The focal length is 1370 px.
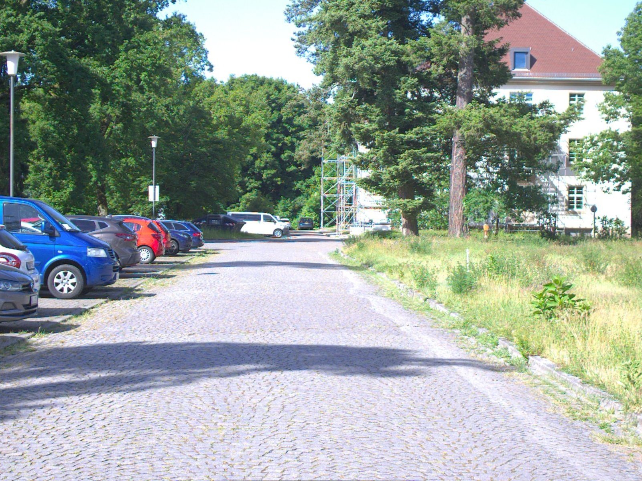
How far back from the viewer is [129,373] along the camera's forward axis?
1314 centimetres

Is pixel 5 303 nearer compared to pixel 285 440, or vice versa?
pixel 285 440

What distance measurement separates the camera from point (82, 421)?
9.95m

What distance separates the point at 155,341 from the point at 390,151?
5165cm

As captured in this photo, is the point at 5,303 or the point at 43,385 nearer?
the point at 43,385

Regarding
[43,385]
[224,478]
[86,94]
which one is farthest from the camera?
[86,94]

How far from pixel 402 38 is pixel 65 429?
197 feet

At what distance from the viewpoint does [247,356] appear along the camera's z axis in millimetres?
14787

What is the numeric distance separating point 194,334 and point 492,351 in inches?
154

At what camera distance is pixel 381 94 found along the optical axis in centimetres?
7014

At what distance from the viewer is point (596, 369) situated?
13302mm

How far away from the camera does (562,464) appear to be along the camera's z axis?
877cm

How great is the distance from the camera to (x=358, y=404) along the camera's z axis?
11076 mm

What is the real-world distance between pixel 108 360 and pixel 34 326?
497 cm

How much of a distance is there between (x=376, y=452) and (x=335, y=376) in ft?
13.0

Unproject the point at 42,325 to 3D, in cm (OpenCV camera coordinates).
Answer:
(-399, 121, 1962)

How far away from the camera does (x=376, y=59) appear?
64.8 meters

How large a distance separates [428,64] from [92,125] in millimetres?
20271

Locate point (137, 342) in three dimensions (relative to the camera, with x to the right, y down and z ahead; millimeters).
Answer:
(-2228, 1223, 16637)

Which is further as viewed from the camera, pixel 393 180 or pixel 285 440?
pixel 393 180

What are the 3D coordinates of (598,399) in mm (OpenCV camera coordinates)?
(2465, 1407, 12249)

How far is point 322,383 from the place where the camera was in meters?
12.2

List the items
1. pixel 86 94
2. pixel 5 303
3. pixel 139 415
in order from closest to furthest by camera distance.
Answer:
pixel 139 415 → pixel 5 303 → pixel 86 94
